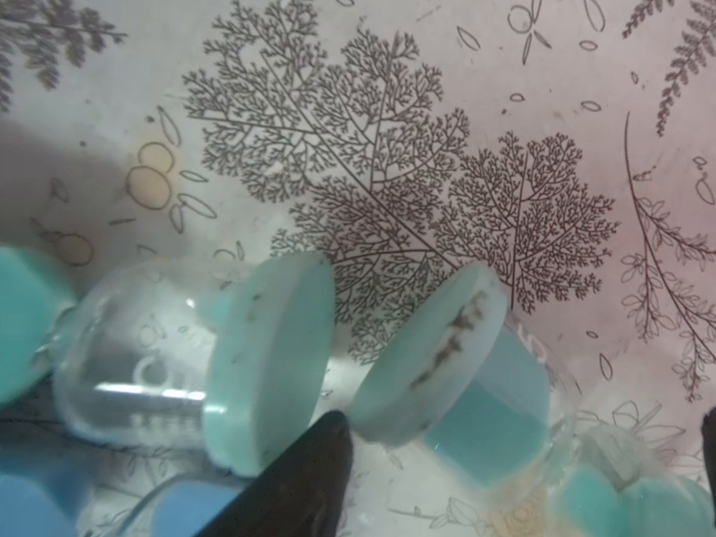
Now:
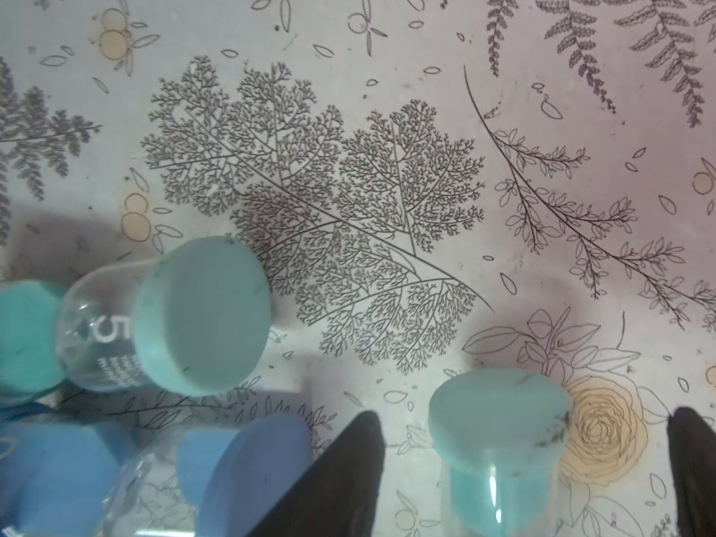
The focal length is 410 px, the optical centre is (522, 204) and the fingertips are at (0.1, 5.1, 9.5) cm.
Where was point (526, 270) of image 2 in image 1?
[629, 356]
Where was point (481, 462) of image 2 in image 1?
out of view
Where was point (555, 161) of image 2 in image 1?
[693, 248]
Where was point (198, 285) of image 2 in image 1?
[290, 329]
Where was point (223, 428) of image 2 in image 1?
[216, 485]
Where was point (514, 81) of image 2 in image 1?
[676, 147]
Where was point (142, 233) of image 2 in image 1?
[157, 198]
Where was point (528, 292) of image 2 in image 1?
[623, 381]
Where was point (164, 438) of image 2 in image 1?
[144, 503]
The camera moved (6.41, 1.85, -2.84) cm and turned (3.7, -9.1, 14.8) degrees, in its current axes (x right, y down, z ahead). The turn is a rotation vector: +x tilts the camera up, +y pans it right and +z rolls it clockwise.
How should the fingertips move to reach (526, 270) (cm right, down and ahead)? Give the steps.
Match in image 1: (629, 356)
Lens distortion: small
Without the rotation = (629, 356) rotated by (-3.7, 9.1, -14.8) degrees = (749, 353)
Parallax in x = 749 - 526 = 223 px
Pixels from centre = 749 - 522 = 227 px
Depth = (focal length * move right - pixels from centre * move ahead) / parallax = (410 * 6.41 - 227 * (-2.84)) / 223 = (2628.1 - (-644.68)) / 223 = 3272.78 / 223 = 14.7 cm
Right of the camera ~ 0.1 cm
Down from the camera ~ 2.2 cm
Offset = (right, down, depth) - fingertips = (0.1, 2.2, 14.7) - (0.1, 5.1, 9.5) = (0.0, -2.9, 5.2) cm
Between the fingers? no
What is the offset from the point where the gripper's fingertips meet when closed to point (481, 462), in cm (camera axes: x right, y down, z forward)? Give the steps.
Match in image 1: out of view, so can't triangulate
Depth by eye ~ 11.1 cm
Right of the camera ~ -1.1 cm
Down from the camera ~ 6.5 cm
Offset = (right, down, depth) - fingertips = (-1.1, 6.5, 11.1) - (0.1, 5.1, 9.5) = (-1.2, 1.4, 1.6) cm
Between the fingers? no
